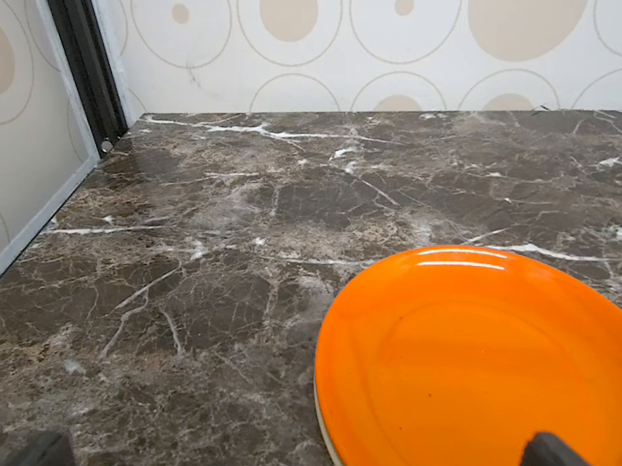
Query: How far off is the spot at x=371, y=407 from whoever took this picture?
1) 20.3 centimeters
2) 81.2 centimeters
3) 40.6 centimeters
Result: 1
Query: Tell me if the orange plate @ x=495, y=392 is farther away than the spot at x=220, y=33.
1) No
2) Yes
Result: 1
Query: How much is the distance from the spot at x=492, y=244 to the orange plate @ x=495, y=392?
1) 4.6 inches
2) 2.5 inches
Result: 1
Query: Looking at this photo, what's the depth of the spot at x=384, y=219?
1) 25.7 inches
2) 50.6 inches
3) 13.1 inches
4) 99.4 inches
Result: 3
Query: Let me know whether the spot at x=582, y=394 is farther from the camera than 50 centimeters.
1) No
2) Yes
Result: 1
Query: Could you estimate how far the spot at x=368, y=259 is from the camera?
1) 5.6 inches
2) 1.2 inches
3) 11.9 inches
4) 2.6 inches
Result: 3
